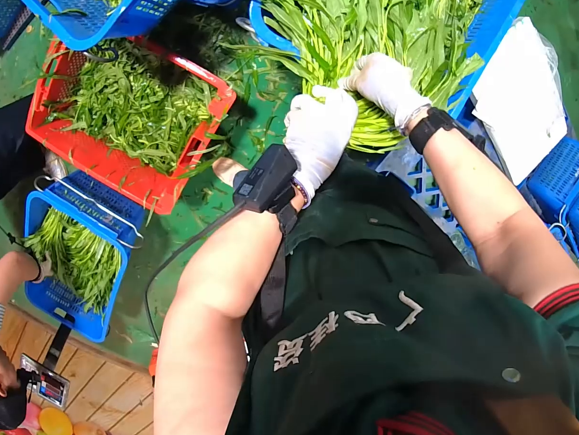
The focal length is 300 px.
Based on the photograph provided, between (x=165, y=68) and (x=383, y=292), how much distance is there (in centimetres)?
92.4

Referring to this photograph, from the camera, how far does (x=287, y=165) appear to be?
27.8cm

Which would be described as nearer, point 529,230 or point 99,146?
point 529,230

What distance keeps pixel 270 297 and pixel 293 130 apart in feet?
0.635

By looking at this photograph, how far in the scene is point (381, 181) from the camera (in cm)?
48.5

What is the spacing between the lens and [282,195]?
0.282 m

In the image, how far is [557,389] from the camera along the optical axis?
8.9cm

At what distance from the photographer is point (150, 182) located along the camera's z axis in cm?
89.2

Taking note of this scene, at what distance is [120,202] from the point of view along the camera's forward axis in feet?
3.197

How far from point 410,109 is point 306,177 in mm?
147

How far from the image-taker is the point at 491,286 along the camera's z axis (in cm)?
17.2

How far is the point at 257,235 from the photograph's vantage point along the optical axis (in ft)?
0.920

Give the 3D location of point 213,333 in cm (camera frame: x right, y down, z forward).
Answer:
(-5.9, 8.7, 20.7)

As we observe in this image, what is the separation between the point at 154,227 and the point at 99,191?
334 mm

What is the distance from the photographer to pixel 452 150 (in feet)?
0.898

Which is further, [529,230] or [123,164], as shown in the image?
[123,164]

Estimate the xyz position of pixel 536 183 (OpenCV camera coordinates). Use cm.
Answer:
(108.9, -16.6, 96.6)

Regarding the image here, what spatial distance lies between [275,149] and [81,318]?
4.372 feet

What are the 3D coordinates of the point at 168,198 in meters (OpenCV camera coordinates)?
(-0.358, -0.059, 0.819)

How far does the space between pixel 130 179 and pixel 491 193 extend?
3.091ft
